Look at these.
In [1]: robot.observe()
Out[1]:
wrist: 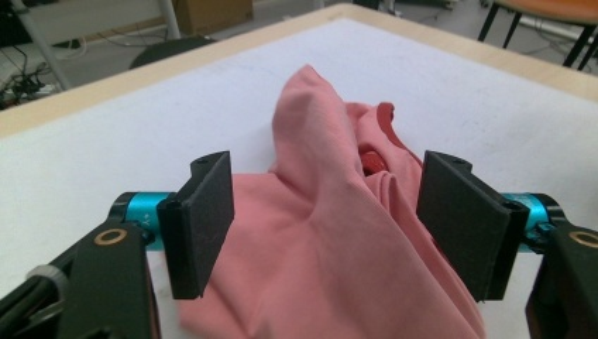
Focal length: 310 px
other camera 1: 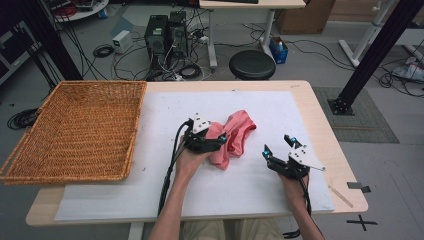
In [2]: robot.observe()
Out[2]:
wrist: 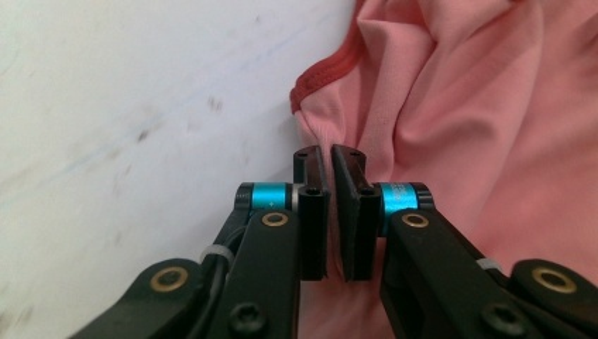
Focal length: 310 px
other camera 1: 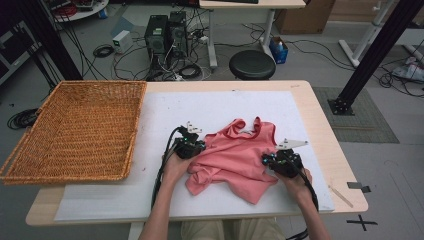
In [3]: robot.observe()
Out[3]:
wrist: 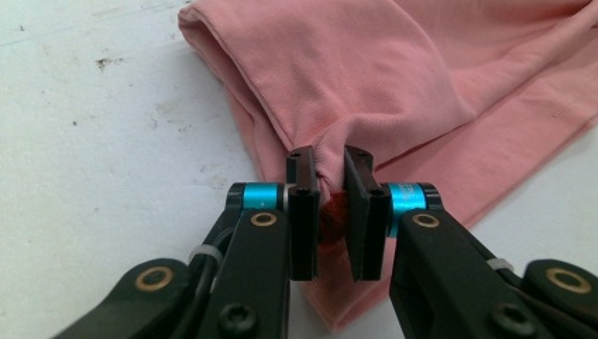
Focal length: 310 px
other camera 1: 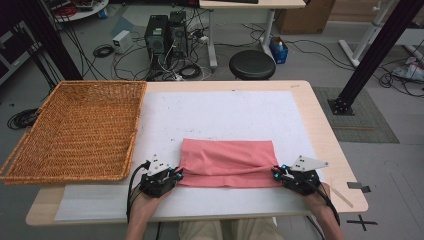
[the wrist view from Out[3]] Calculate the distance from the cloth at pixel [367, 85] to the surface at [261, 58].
4.9 cm

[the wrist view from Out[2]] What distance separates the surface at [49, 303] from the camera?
9.8 cm

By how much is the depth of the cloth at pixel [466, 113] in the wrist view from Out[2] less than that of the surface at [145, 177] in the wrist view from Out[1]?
9.9 cm

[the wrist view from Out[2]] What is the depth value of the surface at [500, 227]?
10.3 cm

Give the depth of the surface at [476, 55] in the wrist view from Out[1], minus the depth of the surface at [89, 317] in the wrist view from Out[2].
30.2 cm

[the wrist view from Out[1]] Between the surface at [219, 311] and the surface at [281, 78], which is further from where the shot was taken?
the surface at [281, 78]

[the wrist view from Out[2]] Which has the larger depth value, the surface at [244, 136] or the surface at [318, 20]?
the surface at [318, 20]

